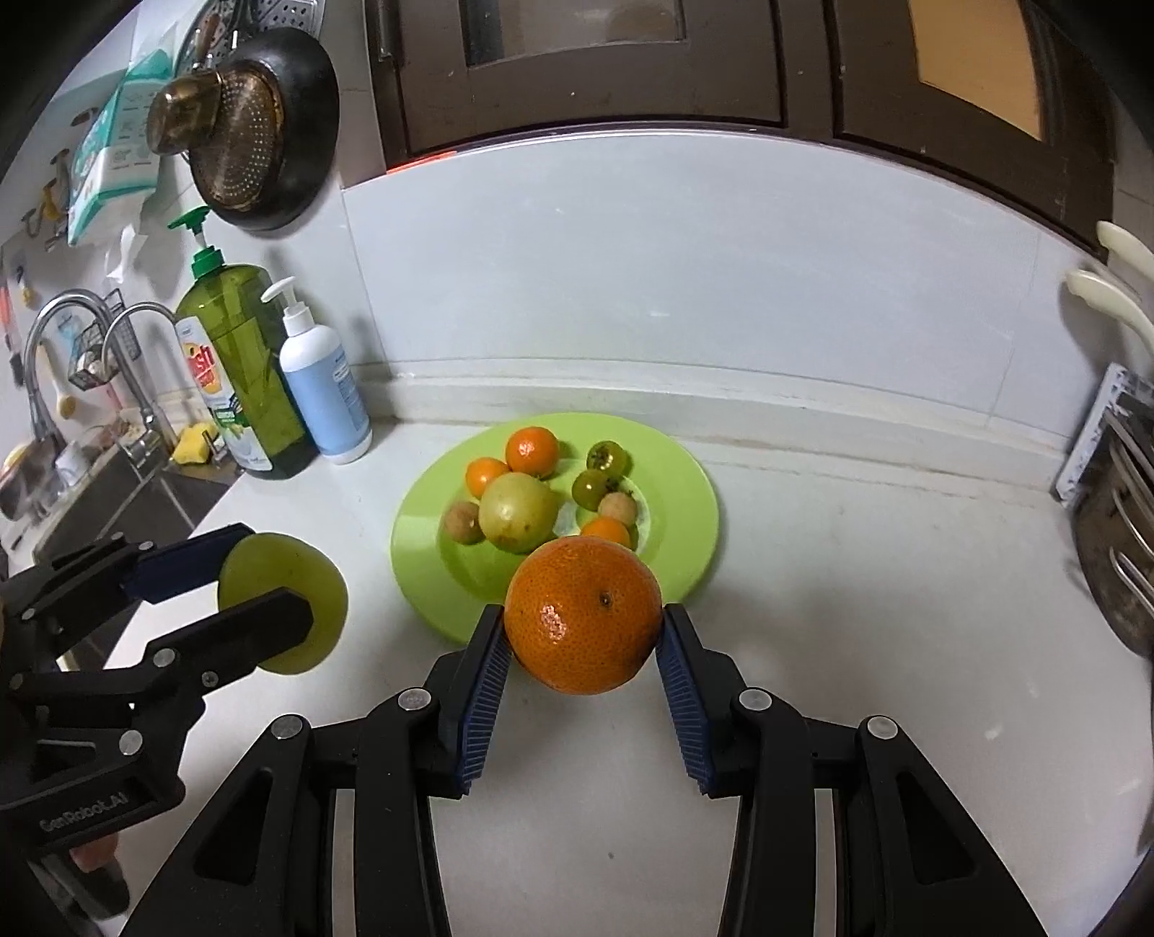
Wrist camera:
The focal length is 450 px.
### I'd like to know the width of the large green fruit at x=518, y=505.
Somewhere near 47 mm.

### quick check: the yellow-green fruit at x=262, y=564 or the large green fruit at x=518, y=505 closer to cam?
Pretty sure it's the yellow-green fruit.

